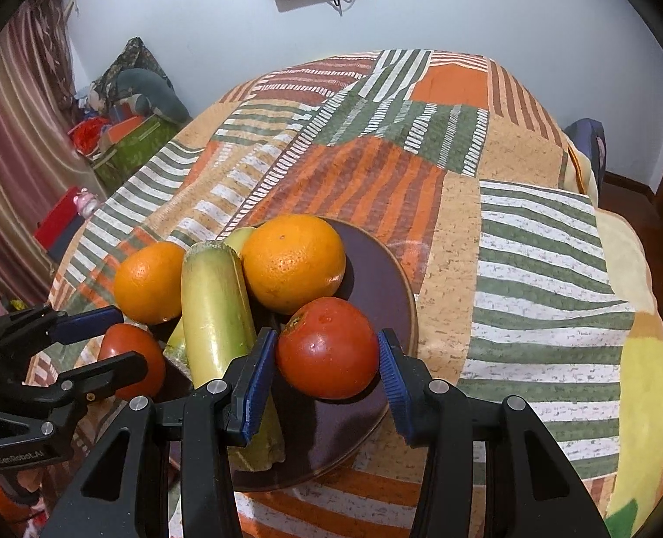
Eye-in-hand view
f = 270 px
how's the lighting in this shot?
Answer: fairly even indoor light
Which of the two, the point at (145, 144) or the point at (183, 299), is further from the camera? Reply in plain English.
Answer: the point at (145, 144)
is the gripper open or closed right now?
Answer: the gripper is open, with its jaws apart on either side of a tomato.
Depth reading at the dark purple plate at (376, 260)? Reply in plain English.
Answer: The dark purple plate at (376, 260) sits about 6.4 inches away.
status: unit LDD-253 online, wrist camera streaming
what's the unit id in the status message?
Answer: LDD-253
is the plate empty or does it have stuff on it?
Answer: it has fruit and veg on it
